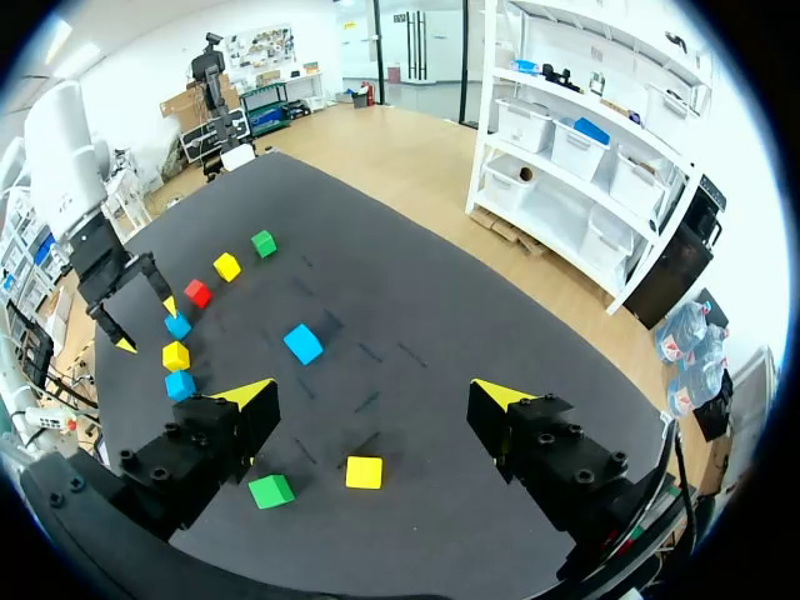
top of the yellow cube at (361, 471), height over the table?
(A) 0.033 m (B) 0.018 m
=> A
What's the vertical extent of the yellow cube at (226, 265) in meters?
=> 0.027 m
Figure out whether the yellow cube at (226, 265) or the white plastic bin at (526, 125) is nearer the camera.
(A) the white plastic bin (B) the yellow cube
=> B
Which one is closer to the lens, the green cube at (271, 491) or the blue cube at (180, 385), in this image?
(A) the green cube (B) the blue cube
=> A
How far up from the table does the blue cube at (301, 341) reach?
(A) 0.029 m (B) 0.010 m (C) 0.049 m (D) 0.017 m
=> A
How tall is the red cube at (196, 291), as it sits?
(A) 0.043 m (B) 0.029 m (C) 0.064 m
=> B
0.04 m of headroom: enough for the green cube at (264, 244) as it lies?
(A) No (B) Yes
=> B
